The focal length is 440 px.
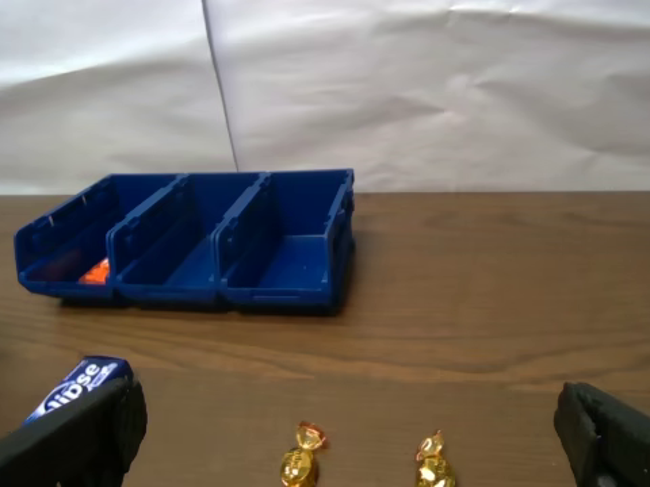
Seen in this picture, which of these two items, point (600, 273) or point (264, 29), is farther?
point (264, 29)

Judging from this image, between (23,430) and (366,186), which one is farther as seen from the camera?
(366,186)

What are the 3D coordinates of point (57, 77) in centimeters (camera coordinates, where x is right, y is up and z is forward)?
(-35.6, 22.2, 61.8)

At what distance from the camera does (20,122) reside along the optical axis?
66.7 centimetres

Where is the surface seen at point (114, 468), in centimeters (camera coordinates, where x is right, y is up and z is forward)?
(-4.1, -4.4, 8.9)

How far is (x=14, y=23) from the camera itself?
0.594 m

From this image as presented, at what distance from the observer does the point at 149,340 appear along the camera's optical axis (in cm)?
39.0

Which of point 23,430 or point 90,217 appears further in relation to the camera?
point 90,217

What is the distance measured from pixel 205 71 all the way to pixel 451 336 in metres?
0.436

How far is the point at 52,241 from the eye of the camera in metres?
0.446

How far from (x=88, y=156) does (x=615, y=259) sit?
27.28 inches

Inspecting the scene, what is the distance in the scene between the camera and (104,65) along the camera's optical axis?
591 mm

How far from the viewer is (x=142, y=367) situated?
1.187 feet

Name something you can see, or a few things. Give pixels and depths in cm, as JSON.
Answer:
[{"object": "tray", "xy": [290, 250], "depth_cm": 49.5}]

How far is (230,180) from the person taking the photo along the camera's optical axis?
499 mm

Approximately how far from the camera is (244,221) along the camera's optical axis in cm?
41.5

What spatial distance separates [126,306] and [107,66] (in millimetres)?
340

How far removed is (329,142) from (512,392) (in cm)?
38.1
